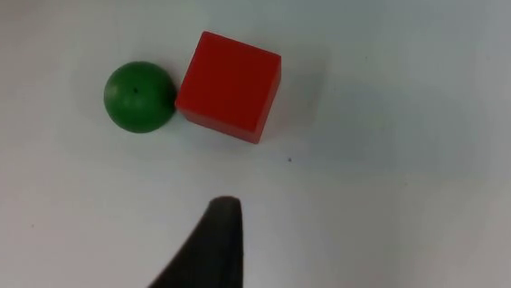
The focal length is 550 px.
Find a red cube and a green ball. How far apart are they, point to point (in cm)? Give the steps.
Red cube: pixel (230, 83), depth ≈ 31.8 cm
Green ball: pixel (139, 93), depth ≈ 32.5 cm
Gap across the image ≈ 5.4 cm
Depth gap = 32.5 - 31.8 = 0.7 cm
Straight-line distance = √(gap across the image² + depth gap²) = √(5.4² + 0.7²) = 5.4 cm
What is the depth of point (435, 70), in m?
0.370
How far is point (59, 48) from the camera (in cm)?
37.7
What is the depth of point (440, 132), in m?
0.359
